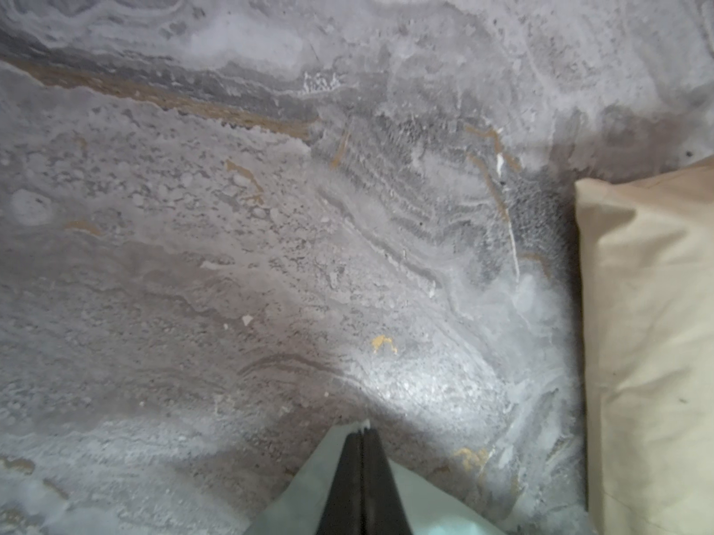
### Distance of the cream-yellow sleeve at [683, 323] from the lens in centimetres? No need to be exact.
10 centimeters or so.

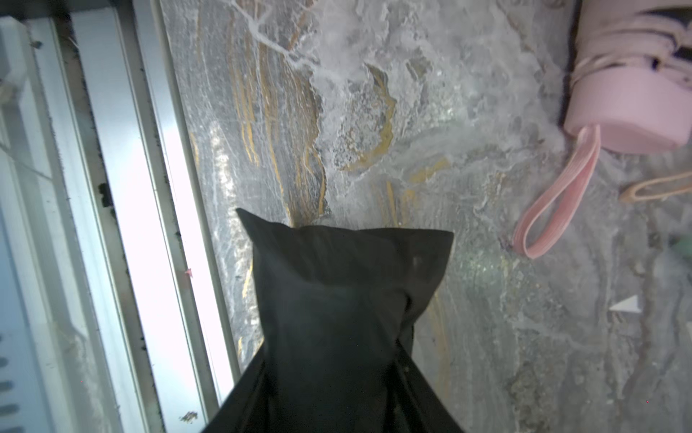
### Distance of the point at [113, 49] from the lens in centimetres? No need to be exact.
12 centimeters or so.

